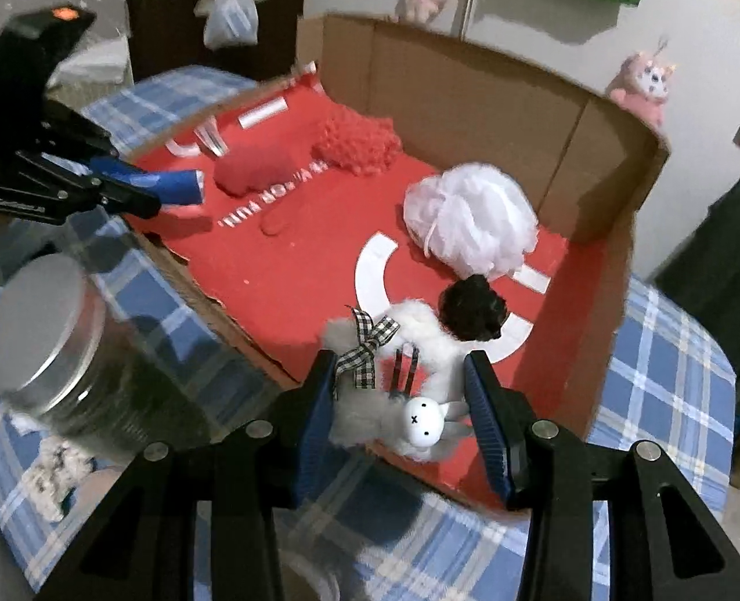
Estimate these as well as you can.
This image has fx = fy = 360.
The spot at [368, 129] is farther from the camera than the spot at [434, 574] by 14.8 cm.
The nearer to the camera, of the spot at [284, 249] and the spot at [684, 257], is the spot at [284, 249].
The camera sees the spot at [338, 80] at a depth of 34.1 cm.
Relative to the camera, the spot at [216, 111] sits at a depth of 27.8 cm.
The estimated distance from the spot at [684, 257] to the spot at [284, 249] is 129.9 cm.
Judging by eye, the spot at [202, 356] is 20.9 cm from the camera.
